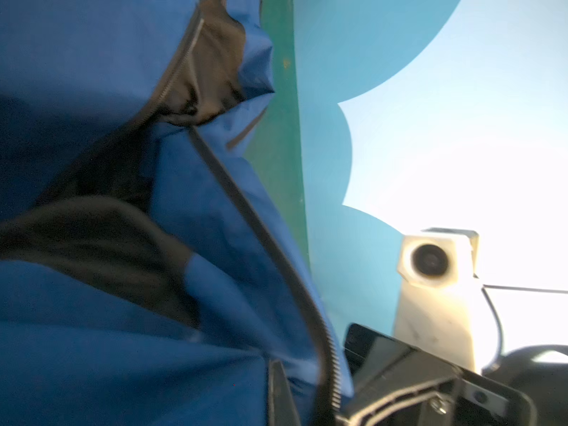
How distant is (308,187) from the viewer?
579mm

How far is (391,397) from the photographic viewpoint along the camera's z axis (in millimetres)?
119

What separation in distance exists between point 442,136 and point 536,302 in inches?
11.78

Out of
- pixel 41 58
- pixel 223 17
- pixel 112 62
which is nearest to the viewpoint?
pixel 41 58

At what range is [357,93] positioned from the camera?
1.606 ft

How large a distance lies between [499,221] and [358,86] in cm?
32.7

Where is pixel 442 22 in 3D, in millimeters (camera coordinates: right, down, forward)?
(243, -275, 410)

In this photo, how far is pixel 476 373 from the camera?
0.492ft

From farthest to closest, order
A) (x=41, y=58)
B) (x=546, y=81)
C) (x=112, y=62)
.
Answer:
(x=546, y=81) > (x=112, y=62) > (x=41, y=58)

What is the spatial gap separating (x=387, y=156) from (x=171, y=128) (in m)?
0.416

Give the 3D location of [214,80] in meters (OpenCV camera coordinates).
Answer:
(-0.075, -0.129, 0.254)

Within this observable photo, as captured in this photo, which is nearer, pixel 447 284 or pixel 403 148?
pixel 447 284

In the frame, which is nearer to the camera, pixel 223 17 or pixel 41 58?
pixel 41 58

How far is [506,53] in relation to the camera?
0.383m

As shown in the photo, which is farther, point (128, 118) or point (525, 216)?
point (525, 216)

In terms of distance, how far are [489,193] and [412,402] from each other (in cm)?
42.1

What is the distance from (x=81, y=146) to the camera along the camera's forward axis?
5.65 inches

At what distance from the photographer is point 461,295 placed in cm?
14.8

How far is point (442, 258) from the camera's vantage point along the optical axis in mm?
151

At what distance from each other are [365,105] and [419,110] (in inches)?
3.67

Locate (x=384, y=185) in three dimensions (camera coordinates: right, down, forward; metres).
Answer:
(0.200, -0.049, 0.500)

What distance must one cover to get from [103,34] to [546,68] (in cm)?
52.1

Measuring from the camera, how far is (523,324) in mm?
438
